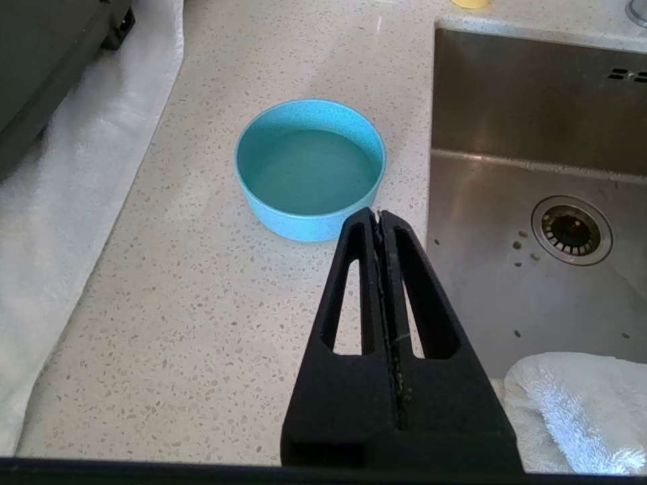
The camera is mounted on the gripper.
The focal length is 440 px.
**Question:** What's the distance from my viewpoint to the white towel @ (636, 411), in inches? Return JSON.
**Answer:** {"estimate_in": 9.6}

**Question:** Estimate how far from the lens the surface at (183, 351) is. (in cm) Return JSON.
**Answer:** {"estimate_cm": 30.8}

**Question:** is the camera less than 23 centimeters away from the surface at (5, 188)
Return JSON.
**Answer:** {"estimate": false}

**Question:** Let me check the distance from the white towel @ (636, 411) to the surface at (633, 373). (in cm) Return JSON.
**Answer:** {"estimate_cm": 2.7}

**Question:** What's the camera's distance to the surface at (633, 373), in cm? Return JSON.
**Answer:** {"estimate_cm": 26.3}

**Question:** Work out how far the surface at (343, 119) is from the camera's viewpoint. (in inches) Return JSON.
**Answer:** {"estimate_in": 14.4}

